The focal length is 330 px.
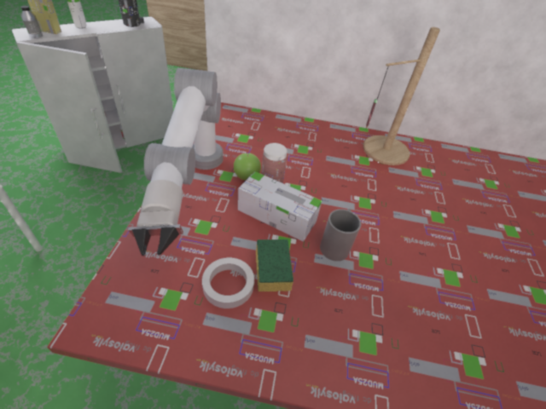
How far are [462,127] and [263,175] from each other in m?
0.751

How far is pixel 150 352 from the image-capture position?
58.4 centimetres

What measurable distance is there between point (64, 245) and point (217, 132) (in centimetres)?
98.8

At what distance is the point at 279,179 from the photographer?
85.5 cm

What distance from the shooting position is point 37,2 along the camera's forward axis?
1.456 meters

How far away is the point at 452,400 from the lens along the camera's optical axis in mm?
575

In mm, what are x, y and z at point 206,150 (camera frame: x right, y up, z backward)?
(-186, 151, -919)

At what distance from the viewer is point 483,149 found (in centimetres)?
115.7

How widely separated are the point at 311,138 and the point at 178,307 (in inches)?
27.53

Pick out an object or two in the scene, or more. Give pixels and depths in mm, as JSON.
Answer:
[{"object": "sponge", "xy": [274, 265], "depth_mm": 688}, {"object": "mug", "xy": [339, 240], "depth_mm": 710}, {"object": "box", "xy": [278, 205], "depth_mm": 762}]

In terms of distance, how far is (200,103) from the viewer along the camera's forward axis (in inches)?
28.80

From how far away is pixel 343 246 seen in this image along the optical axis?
722 mm

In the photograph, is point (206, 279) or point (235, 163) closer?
point (206, 279)

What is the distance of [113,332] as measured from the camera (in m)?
0.602

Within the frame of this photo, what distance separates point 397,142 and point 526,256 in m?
0.491

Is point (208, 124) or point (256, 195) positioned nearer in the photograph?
point (256, 195)

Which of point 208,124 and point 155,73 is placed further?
point 155,73

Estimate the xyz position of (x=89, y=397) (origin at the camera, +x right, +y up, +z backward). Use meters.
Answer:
(-0.616, -0.648, -1.108)
